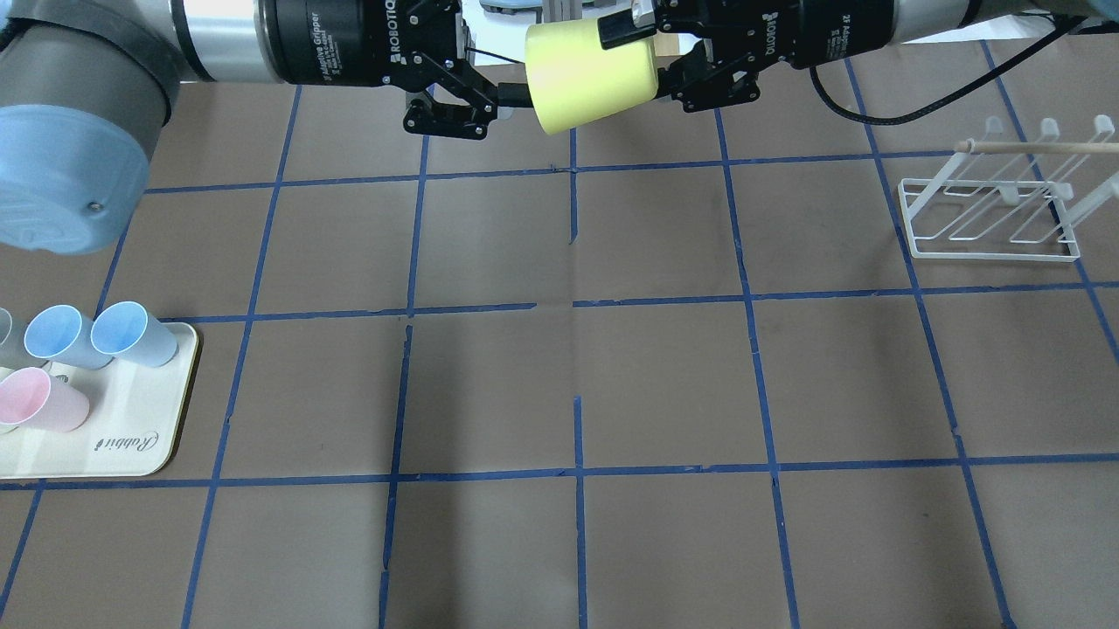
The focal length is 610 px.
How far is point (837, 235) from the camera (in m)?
0.907
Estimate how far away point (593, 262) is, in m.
0.910
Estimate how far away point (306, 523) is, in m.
0.777
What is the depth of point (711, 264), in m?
0.900
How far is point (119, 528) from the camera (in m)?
0.789
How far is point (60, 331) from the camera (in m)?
0.864
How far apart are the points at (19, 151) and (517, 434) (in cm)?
60.8
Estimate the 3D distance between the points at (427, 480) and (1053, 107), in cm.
112.6
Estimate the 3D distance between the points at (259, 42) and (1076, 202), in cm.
105.1
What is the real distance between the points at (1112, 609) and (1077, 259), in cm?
46.2
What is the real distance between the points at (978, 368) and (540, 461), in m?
0.592
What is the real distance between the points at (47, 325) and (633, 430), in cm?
82.0
